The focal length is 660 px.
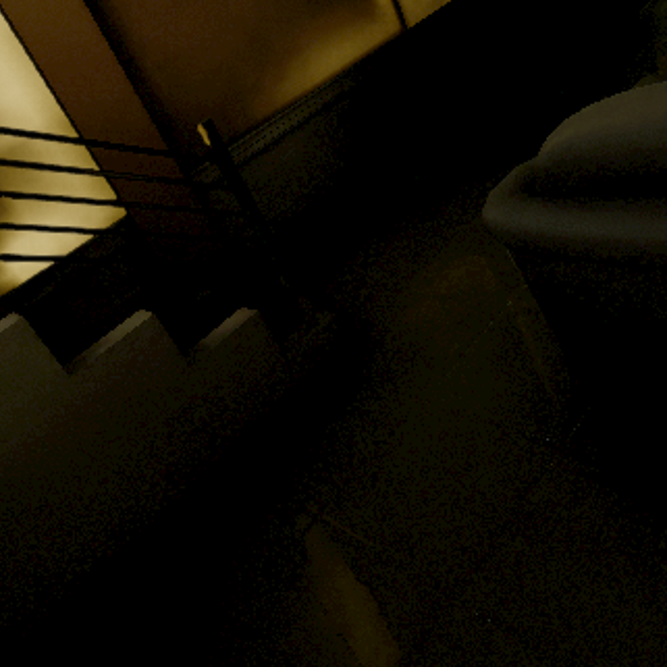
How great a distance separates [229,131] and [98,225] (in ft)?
2.56

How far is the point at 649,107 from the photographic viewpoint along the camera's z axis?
41.8 inches

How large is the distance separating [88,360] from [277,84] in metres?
1.95

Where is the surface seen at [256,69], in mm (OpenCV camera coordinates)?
(-377, -1294, 3152)

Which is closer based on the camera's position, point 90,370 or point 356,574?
point 356,574

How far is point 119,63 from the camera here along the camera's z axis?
273cm

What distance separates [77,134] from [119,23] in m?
0.51

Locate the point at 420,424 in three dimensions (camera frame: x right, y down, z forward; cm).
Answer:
(27, 27, 206)

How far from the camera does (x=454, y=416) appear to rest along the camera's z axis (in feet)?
6.64

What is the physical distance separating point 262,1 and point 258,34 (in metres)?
0.16

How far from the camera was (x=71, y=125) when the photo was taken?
8.70 feet

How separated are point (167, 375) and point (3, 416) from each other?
1.49 feet

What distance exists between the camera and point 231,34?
304cm

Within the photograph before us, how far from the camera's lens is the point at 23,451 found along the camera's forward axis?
1769 millimetres

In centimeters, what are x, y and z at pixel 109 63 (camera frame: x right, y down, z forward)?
(-93, -112, 266)

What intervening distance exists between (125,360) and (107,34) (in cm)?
157

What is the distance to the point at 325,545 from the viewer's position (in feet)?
6.03

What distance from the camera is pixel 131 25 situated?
8.99 ft

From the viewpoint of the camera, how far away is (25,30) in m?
2.44
